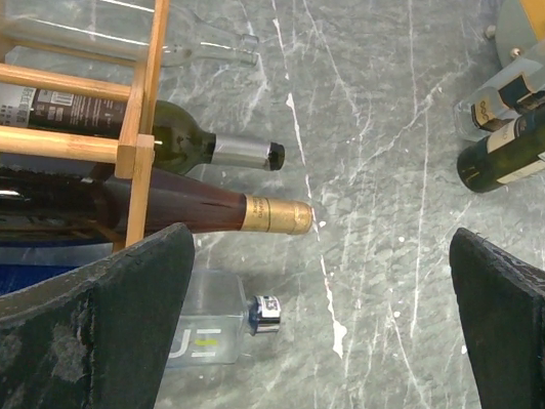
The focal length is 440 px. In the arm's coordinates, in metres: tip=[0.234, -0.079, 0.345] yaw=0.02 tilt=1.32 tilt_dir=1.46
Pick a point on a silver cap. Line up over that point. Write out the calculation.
Silver cap: at (264, 314)
Going straight down, the gripper lands at: (194, 306)
Error right in the picture: about 0.061 m
Error up in the picture: about 0.000 m
Picture right, in the arm's axes = (cos(yaw), sin(yaw)) = (cos(0.02), sin(0.02)) = (1.000, 0.020)
Picture up, in the arm's axes = (-sin(yaw), cos(yaw)) = (-0.020, 1.000)
Move = error right * picture right + error up * picture up = 0.061 * (1.000, 0.020) + 0.000 * (-0.020, 1.000) = (0.061, 0.001) m
New position = tip + move = (0.234, -0.079) + (0.061, 0.001) = (0.295, -0.078) m
Length of the move = sqrt(0.061^2 + 0.001^2) = 0.061 m
Lined up already (within 0.02 m)? 0.061 >= 0.02, so no
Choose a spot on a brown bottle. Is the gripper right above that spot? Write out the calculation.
Brown bottle: at (8, 206)
Going straight down, the gripper lands at: (194, 306)
Error right in the picture: about -0.125 m
Error up in the picture: about 0.044 m
Picture right, in the arm's axes = (cos(yaw), sin(yaw)) = (cos(0.02), sin(0.02)) = (1.000, 0.020)
Picture up, in the arm's axes = (-sin(yaw), cos(yaw)) = (-0.020, 1.000)
Move = error right * picture right + error up * picture up = -0.125 * (1.000, 0.020) + 0.044 * (-0.020, 1.000) = (-0.126, 0.041) m
New position = tip + move = (0.234, -0.079) + (-0.126, 0.041) = (0.108, -0.038) m
Length of the move = sqrt((-0.126)^2 + 0.041^2) = 0.133 m
Lined up (within 0.02 m)? 0.133 >= 0.02, so no
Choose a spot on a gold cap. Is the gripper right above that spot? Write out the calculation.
Gold cap: at (274, 214)
Going straight down, the gripper lands at: (194, 306)
Error right in the picture: about 0.046 m
Error up in the picture: about 0.071 m
Picture right, in the arm's axes = (cos(yaw), sin(yaw)) = (cos(0.02), sin(0.02)) = (1.000, 0.020)
Picture up, in the arm's axes = (-sin(yaw), cos(yaw)) = (-0.020, 1.000)
Move = error right * picture right + error up * picture up = 0.046 * (1.000, 0.020) + 0.071 * (-0.020, 1.000) = (0.045, 0.072) m
New position = tip + move = (0.234, -0.079) + (0.045, 0.072) = (0.279, -0.007) m
Length of the move = sqrt(0.045^2 + 0.072^2) = 0.085 m
Lined up (within 0.02 m)? 0.085 >= 0.02, so no
